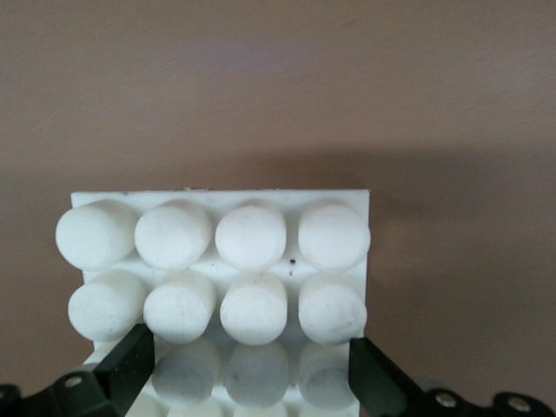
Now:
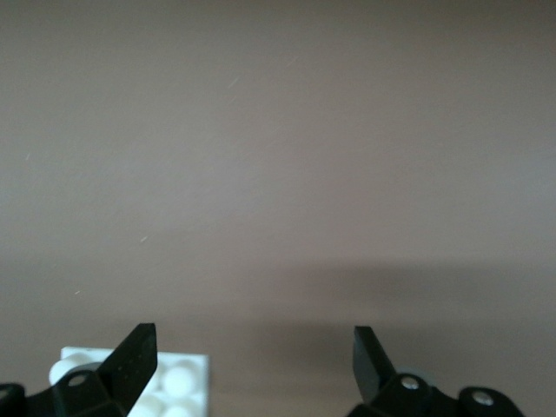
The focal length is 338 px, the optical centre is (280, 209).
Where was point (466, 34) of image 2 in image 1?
out of view
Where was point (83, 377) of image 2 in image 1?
on the gripper
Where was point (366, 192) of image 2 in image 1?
[122, 35]
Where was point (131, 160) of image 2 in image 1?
out of view
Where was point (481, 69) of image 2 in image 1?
out of view
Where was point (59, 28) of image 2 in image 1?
out of view
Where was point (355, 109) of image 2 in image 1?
out of view
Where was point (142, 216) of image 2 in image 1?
out of view
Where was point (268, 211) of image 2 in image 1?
out of view
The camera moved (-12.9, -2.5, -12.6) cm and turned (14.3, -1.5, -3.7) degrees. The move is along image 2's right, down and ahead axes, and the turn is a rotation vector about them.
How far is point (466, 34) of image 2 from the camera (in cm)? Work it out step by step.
Same point in image 1: out of view, so can't triangulate
Estimated depth ≈ 27.8 cm
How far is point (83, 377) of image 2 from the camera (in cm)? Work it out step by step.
Same point in image 1: it moves with the camera, so can't triangulate
Estimated depth ≈ 10.7 cm
